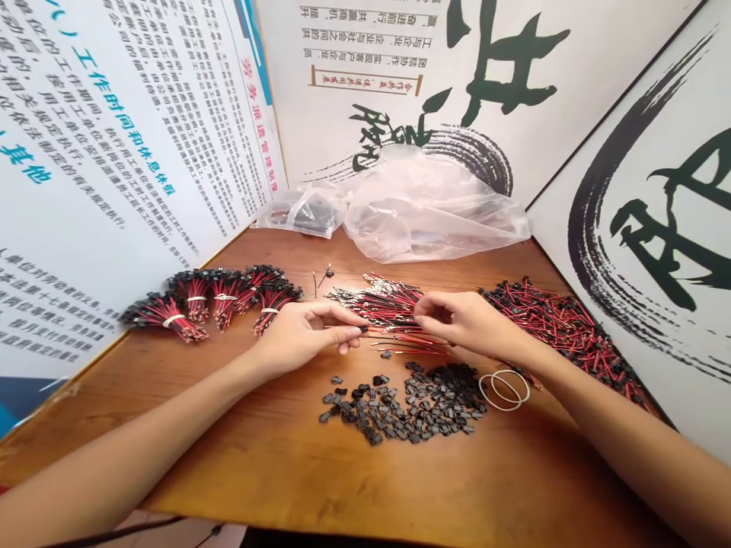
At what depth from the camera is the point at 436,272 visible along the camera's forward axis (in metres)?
0.444

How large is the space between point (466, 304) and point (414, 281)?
187 millimetres

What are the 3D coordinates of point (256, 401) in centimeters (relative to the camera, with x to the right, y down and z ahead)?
(-11.8, 18.4, 26.1)

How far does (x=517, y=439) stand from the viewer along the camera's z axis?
25.0cm

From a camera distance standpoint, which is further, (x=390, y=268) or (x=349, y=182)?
(x=349, y=182)

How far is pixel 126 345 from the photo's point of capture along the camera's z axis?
294 millimetres

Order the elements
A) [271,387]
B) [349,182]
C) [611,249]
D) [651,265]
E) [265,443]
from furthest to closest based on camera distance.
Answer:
[349,182] > [611,249] > [651,265] > [271,387] > [265,443]

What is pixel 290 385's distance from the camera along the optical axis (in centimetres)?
27.5

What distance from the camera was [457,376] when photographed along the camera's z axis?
0.290 metres

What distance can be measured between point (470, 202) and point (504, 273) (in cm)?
19.7

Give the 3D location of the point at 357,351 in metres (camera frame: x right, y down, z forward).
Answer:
(-0.010, 0.131, 0.308)

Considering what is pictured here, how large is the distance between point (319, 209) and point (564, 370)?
497mm

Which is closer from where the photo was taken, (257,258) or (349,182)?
(257,258)

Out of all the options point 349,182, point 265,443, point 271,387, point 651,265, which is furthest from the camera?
point 349,182

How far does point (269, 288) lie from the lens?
31.9cm

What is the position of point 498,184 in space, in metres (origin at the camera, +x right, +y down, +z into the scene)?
(0.304, -0.272, 0.572)

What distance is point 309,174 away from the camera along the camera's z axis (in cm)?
60.5

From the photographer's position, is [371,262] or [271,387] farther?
[371,262]

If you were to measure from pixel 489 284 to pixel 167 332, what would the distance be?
0.496 metres

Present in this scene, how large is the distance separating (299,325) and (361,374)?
0.121 m

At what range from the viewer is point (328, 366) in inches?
11.50

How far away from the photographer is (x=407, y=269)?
443mm

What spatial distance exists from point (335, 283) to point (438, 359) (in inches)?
8.20
